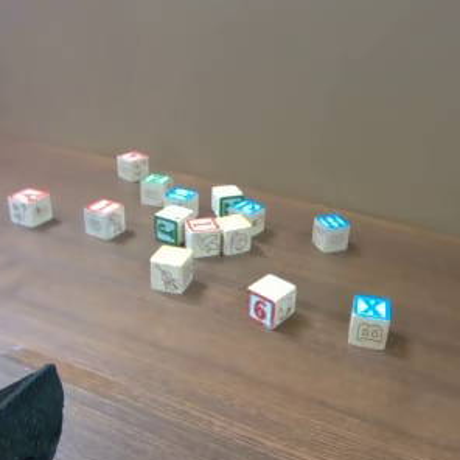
1. How far away from the viewer does the cube at (271, 291) sit?
Options: 0.65 m | 0.26 m | 0.17 m | 0.41 m
0.41 m
2. the cube at (271, 291) how wide
Options: 0.04 m | 0.02 m | 0.01 m
0.04 m
